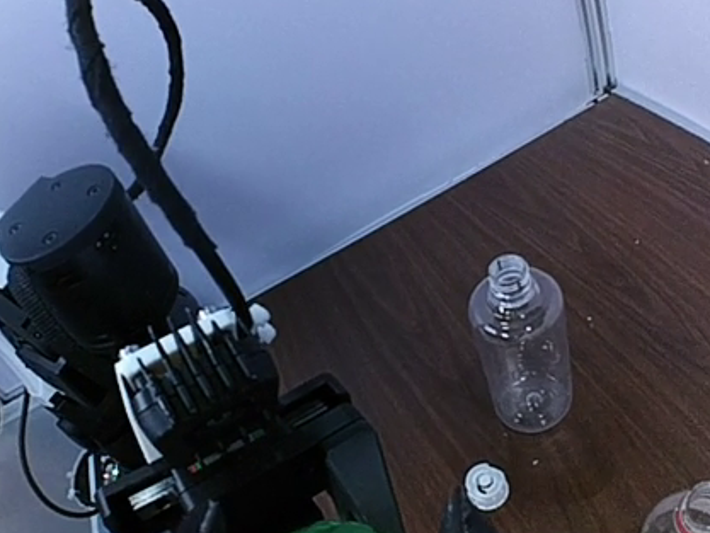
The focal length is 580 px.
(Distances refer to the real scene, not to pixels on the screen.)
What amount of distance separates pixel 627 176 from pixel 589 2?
270mm

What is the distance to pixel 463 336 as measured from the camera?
557mm

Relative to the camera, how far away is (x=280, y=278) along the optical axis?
0.766 meters

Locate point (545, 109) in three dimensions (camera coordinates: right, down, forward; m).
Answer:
(0.279, -0.223, 0.789)

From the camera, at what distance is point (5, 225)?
0.208 meters

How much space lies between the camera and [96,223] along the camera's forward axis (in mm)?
191

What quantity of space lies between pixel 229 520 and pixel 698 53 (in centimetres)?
69.8

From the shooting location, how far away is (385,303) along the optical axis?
626mm

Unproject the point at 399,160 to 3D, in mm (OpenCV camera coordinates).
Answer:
(58, -136, 739)

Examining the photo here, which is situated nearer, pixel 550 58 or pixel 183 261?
pixel 183 261

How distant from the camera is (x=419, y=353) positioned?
56.1 cm

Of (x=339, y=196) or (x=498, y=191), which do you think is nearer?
(x=498, y=191)

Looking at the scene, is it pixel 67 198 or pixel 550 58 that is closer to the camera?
pixel 67 198

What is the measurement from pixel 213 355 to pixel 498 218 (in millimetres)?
553

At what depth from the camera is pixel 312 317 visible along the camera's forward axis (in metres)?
0.647

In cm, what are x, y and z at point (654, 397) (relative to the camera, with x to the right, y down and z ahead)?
(25.3, 11.4, 43.8)

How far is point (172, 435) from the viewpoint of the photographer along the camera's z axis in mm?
145

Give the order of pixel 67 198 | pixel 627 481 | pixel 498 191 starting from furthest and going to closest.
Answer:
pixel 498 191 > pixel 627 481 > pixel 67 198

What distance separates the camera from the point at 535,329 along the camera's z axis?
14.72 inches

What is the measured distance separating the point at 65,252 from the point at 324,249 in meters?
0.585

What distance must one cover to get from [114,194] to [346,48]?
0.488 metres

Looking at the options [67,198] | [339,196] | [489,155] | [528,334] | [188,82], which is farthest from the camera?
[489,155]

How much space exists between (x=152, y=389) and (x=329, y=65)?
557mm
